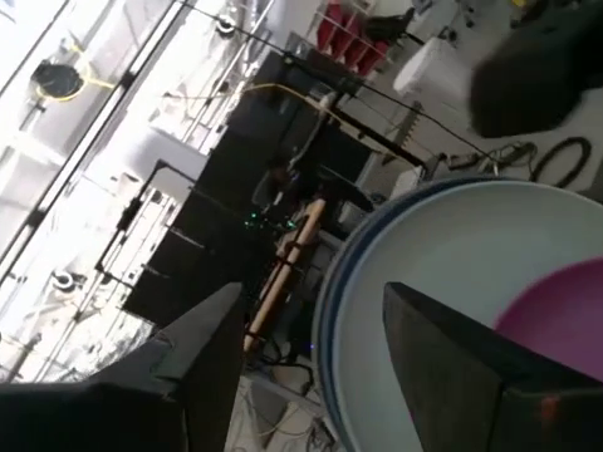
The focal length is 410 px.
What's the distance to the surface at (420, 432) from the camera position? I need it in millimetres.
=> 86 millimetres
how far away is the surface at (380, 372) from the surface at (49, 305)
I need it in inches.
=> 143 inches
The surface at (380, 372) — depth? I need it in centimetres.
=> 30 centimetres
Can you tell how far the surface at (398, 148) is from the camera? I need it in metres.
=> 2.93 metres
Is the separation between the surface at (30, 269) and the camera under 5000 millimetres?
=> yep
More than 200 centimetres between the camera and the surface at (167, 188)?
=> yep
